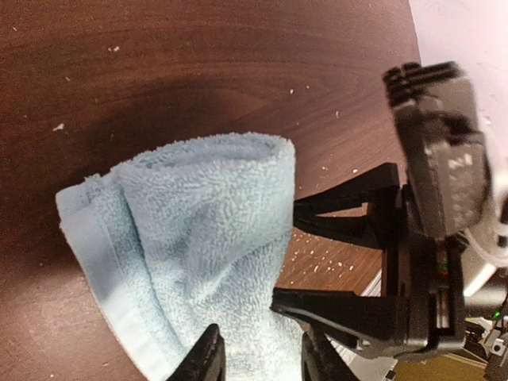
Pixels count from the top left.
1. How much should the claw move across and up or down to aim at the light blue towel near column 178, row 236 (cm)? Roughly is fine. Use a full sentence.
The move is 3 centimeters to the left and 3 centimeters up.
2. What distance is the light blue towel from the camera at (cm)? Roughly is fine. Tell me briefly.
Approximately 10 centimeters.
